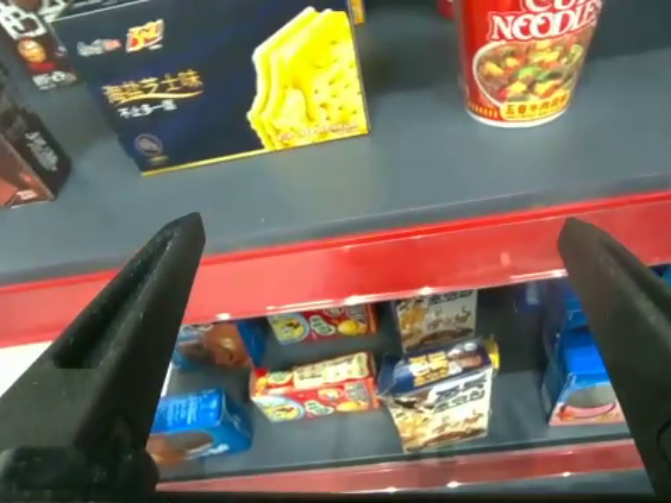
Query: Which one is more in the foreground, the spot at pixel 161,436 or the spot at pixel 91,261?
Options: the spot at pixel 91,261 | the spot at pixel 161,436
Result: the spot at pixel 91,261
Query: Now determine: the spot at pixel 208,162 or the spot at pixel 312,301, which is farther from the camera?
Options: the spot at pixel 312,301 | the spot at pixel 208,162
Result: the spot at pixel 208,162
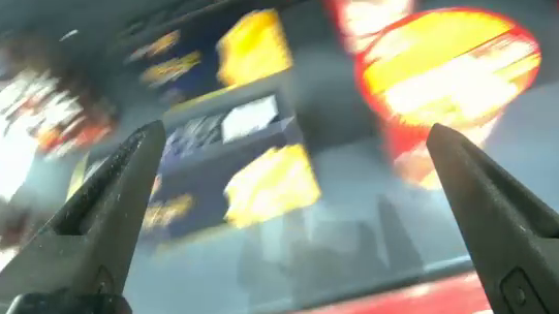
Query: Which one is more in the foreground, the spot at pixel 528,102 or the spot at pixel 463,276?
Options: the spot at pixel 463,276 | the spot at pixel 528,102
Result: the spot at pixel 463,276
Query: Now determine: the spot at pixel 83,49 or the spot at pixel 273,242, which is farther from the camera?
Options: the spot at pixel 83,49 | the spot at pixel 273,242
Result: the spot at pixel 83,49
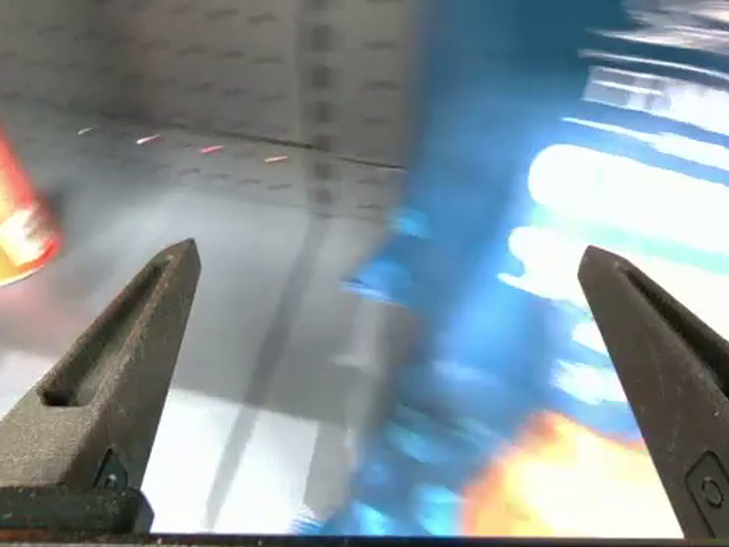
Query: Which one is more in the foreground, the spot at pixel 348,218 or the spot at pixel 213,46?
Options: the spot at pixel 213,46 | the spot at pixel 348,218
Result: the spot at pixel 213,46
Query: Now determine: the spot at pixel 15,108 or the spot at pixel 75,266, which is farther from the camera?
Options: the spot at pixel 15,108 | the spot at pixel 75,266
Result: the spot at pixel 15,108
